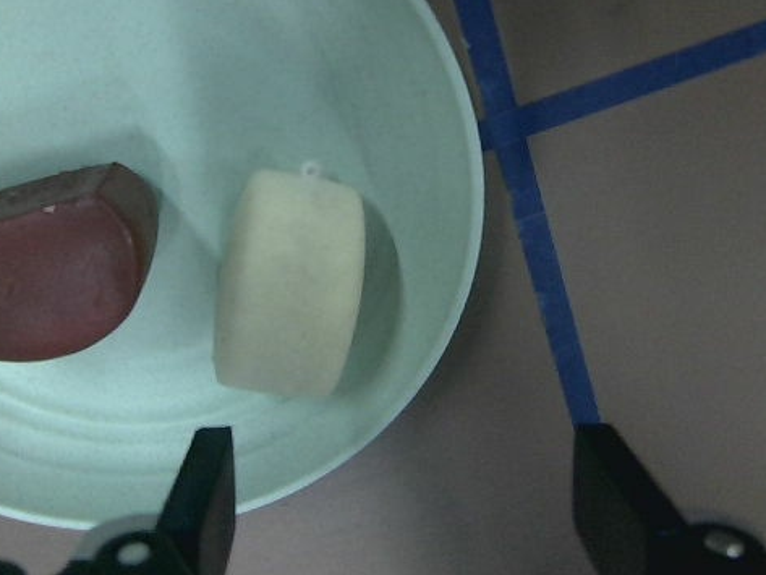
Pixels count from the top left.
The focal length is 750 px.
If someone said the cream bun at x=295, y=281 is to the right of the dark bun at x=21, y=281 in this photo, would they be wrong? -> no
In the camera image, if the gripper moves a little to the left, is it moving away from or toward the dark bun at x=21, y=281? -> toward
